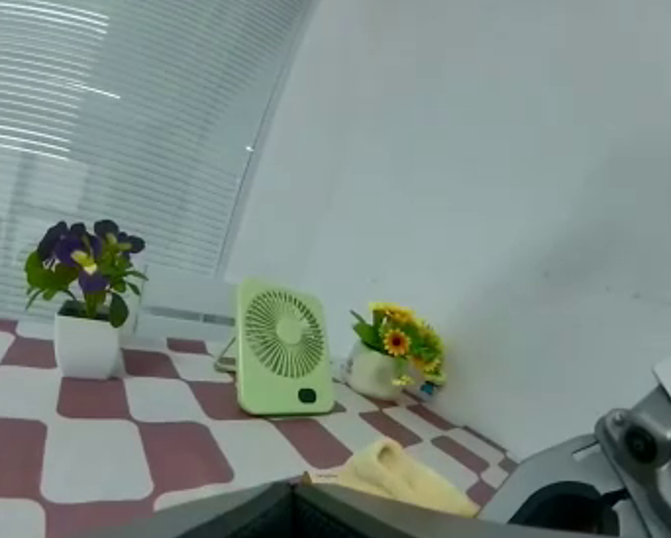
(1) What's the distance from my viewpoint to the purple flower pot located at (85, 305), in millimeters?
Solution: about 220 mm
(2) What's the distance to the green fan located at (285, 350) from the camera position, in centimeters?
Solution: about 33.1 cm
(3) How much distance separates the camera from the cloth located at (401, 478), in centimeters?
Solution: about 13.1 cm
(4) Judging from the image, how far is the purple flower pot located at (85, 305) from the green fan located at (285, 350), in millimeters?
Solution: about 220 mm
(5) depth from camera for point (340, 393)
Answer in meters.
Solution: about 0.437 m
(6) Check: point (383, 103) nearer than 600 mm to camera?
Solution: no
